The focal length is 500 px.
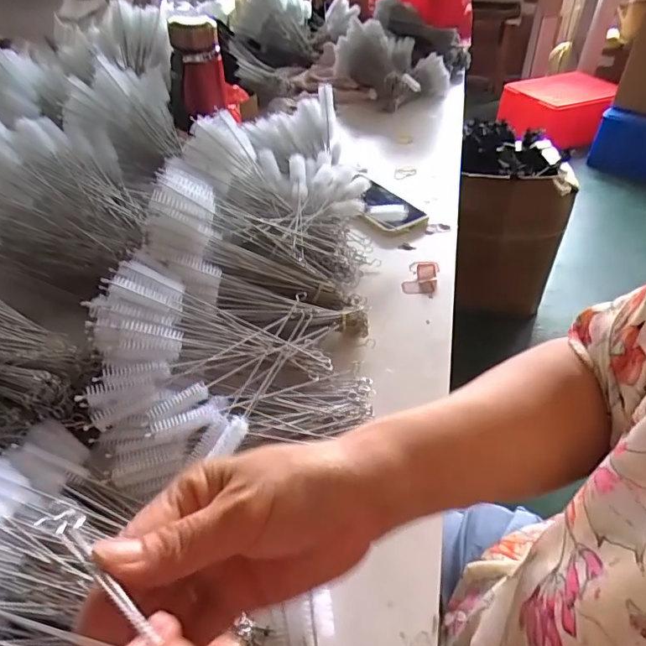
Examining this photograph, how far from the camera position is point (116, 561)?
0.557ft

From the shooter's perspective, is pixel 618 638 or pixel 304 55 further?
pixel 304 55

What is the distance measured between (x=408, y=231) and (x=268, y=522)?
52.1cm

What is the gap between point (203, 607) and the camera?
0.22 metres

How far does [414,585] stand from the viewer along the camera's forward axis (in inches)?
13.26

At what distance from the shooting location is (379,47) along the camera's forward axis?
1.05 meters

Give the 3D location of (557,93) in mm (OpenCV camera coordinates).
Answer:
(1155, -1129, 2438)

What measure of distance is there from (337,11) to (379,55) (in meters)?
0.26

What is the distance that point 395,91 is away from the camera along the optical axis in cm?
97.1

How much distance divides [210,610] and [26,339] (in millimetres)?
300

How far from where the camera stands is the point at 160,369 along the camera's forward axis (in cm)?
39.0

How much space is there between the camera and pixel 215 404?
39.7 cm

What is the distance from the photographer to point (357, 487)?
21.1cm

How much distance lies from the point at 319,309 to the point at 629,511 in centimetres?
34.8

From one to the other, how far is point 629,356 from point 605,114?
99.55 inches

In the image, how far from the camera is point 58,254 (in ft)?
1.64

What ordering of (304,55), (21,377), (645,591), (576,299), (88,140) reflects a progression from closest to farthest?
(645,591) < (21,377) < (88,140) < (304,55) < (576,299)

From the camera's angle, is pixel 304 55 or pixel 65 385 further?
pixel 304 55

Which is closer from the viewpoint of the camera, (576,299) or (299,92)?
(299,92)

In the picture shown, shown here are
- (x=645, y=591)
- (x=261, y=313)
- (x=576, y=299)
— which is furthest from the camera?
(x=576, y=299)

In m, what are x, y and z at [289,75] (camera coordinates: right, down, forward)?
(-0.068, -0.509, 1.021)

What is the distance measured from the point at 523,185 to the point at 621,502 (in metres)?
1.34

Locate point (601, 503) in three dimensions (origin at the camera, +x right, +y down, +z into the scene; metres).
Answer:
(0.113, 0.073, 0.200)
